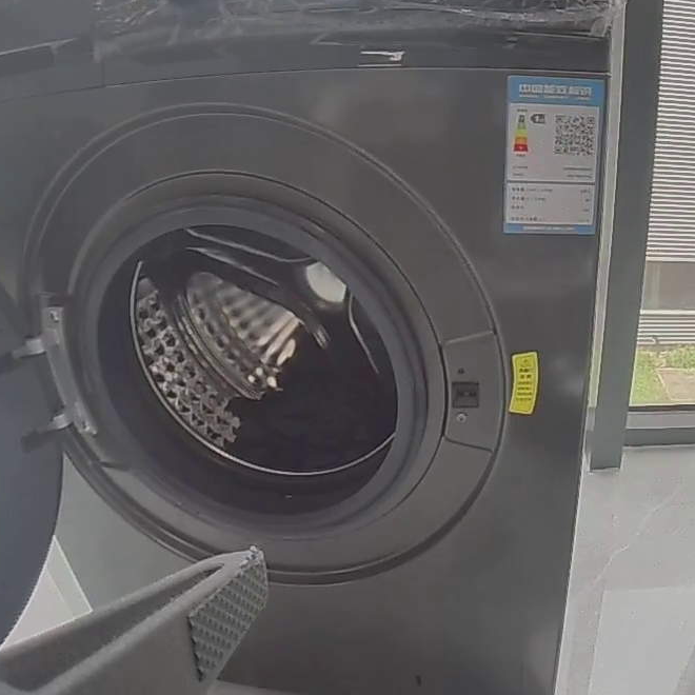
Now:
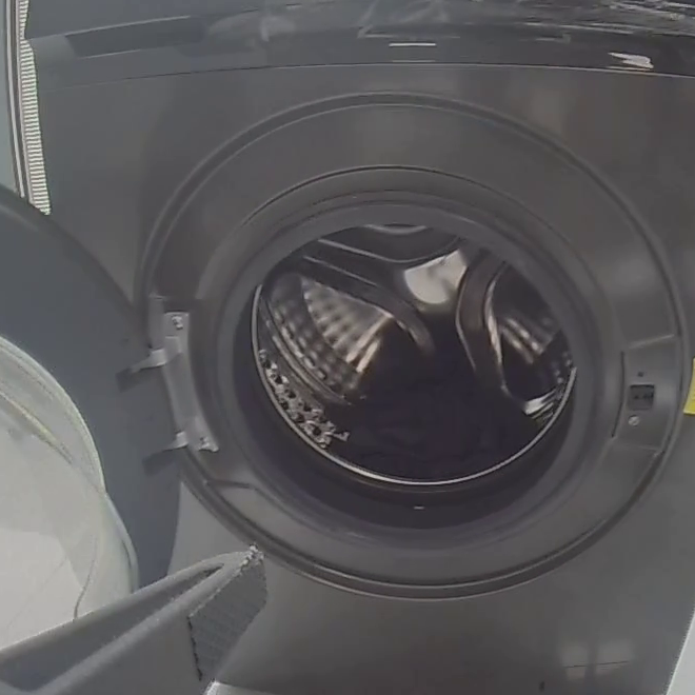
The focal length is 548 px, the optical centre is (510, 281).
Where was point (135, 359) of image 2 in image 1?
[12, 347]
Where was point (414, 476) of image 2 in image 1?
[286, 466]
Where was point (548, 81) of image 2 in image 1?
[336, 84]
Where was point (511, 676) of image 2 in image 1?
[388, 667]
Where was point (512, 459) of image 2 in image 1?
[372, 453]
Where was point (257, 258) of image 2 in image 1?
[107, 257]
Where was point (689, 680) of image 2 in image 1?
[584, 685]
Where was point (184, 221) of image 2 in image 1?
[51, 225]
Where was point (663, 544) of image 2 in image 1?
[514, 545]
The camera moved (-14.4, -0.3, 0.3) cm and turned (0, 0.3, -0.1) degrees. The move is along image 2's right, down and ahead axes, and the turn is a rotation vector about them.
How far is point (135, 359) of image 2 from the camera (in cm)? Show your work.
Match in image 1: (12, 347)
Lens distortion: too large to triangulate
Depth by eye: about 35.2 cm
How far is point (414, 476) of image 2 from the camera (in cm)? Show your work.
Match in image 1: (286, 466)
Lens distortion: too large to triangulate
Depth by eye: about 54.2 cm
